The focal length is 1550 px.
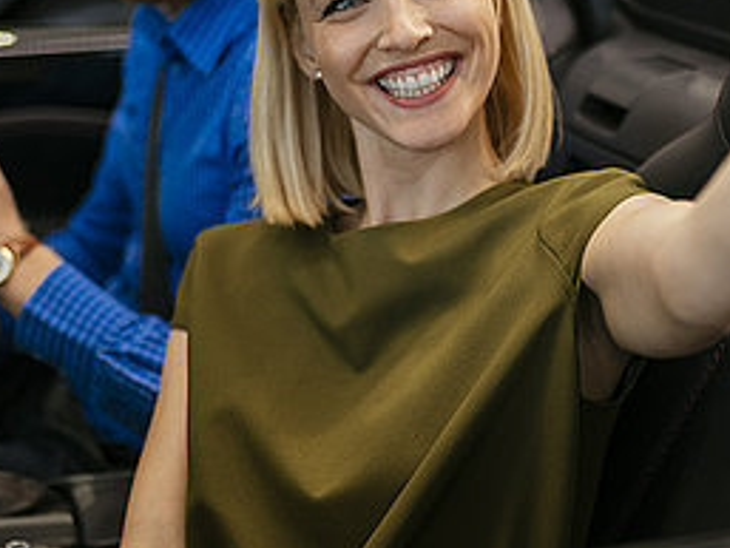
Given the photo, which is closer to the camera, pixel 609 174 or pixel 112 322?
pixel 609 174

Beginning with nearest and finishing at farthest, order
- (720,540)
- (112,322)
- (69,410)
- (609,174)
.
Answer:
(720,540), (609,174), (112,322), (69,410)

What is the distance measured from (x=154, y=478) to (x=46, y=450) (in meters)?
0.59

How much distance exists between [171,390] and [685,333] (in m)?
0.48

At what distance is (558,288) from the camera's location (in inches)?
42.0

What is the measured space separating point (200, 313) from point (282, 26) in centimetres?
24

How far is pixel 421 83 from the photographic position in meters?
1.18

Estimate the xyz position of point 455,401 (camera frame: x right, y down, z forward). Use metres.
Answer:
(0.07, 0.09, 1.12)

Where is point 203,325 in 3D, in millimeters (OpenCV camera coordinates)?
(-132, 41, 1271)

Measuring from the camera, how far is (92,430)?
6.09 ft

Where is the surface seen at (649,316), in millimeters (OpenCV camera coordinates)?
(181, 27, 987)

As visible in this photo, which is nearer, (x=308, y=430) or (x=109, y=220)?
(x=308, y=430)

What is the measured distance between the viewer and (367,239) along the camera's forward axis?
3.99 feet

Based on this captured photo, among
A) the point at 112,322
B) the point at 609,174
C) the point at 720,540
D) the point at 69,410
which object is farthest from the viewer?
the point at 69,410

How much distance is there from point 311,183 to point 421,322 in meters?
0.16

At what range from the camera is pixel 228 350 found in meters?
1.25

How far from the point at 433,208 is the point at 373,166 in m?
0.06

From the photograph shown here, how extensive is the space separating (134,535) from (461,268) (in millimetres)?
343

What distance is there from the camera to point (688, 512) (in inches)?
45.4

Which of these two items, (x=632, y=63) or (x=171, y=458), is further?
(x=632, y=63)

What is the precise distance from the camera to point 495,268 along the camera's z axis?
114 cm

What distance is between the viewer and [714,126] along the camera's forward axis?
1246 millimetres

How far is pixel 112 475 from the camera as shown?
1.66m
